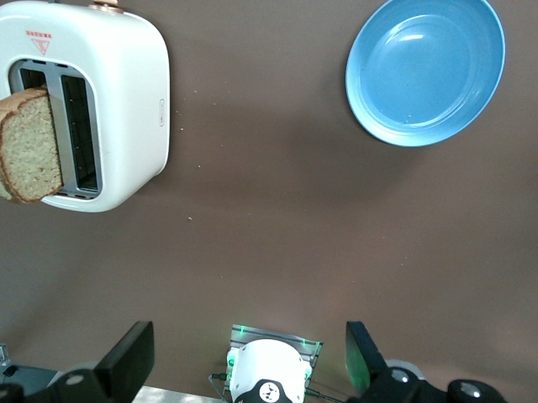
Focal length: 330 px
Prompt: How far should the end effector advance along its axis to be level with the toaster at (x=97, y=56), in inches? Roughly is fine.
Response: It's 7 inches.

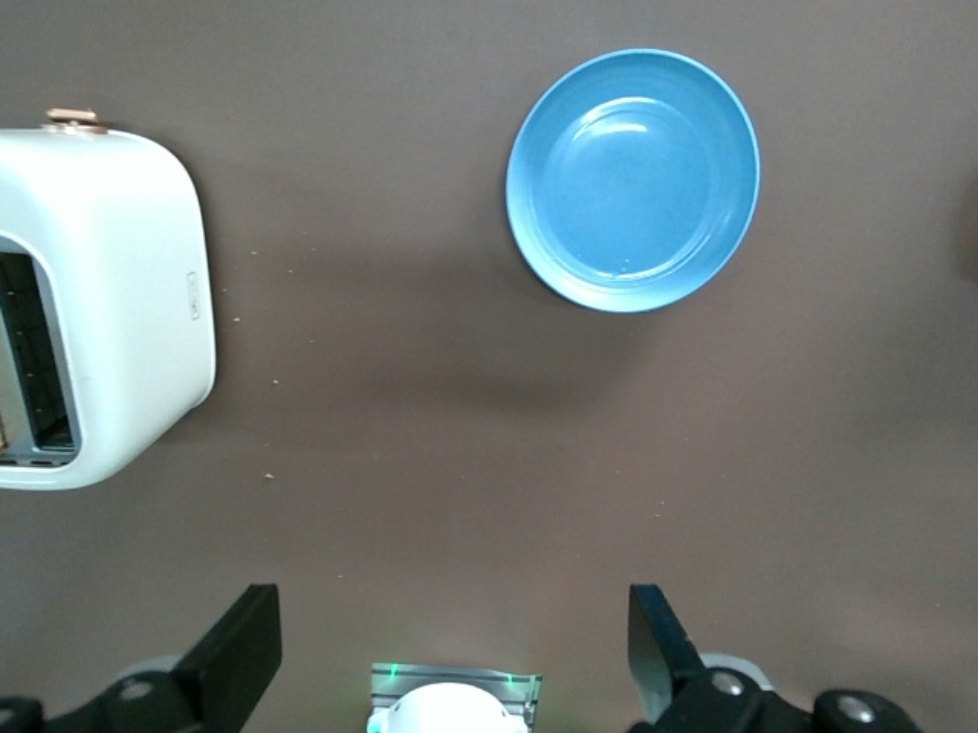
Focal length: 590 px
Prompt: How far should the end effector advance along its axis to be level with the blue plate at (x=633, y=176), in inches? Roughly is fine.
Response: It's 13 inches.

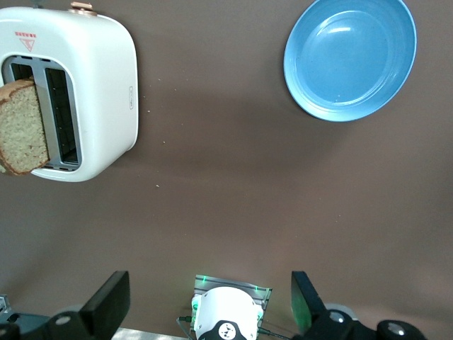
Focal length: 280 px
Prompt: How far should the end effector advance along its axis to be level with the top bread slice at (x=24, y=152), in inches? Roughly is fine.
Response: It's 7 inches.

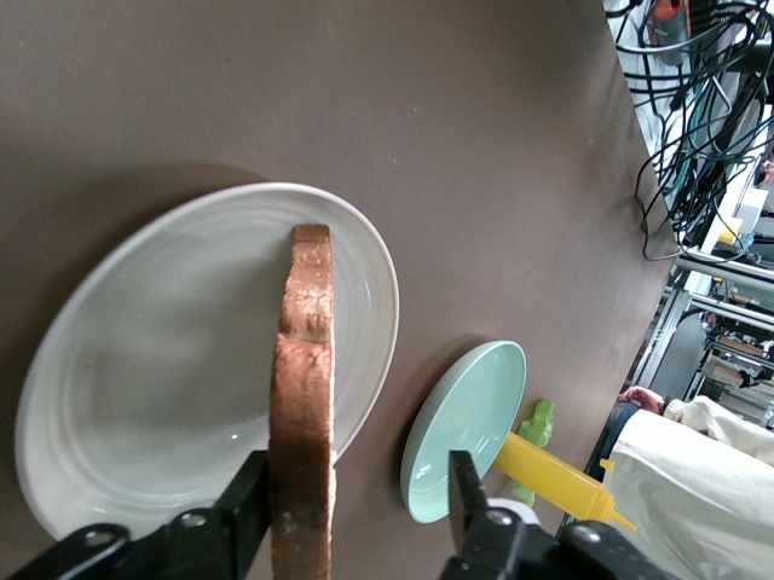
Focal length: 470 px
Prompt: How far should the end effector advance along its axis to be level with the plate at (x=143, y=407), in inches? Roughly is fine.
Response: It's 2 inches.

